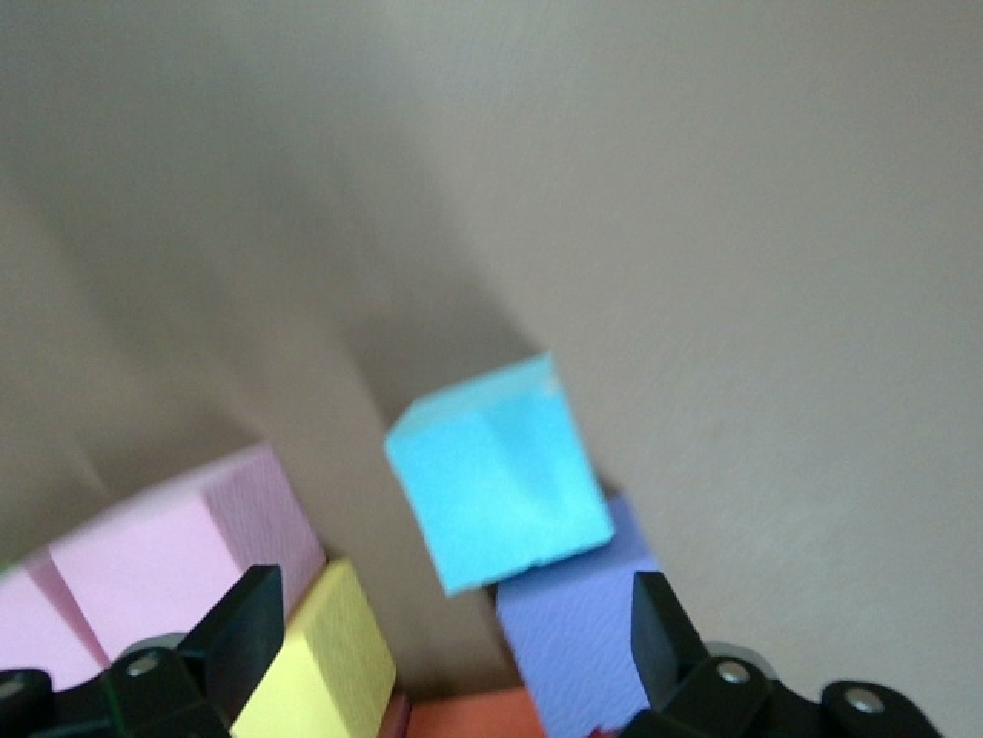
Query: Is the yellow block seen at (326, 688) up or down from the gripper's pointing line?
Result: down
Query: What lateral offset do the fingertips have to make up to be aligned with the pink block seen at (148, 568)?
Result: 0.112 m to the left
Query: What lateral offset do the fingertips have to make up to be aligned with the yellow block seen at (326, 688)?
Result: 0.051 m to the left
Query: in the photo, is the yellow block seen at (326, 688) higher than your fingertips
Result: no
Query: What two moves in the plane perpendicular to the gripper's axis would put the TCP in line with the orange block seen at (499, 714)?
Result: 0.012 m to the right / 0.096 m down
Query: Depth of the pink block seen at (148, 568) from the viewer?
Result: approx. 0.207 m
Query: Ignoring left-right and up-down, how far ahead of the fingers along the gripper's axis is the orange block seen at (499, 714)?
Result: approx. 0.090 m
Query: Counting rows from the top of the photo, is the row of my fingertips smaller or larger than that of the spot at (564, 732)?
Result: smaller
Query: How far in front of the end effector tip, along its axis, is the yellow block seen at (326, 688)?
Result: approx. 0.045 m
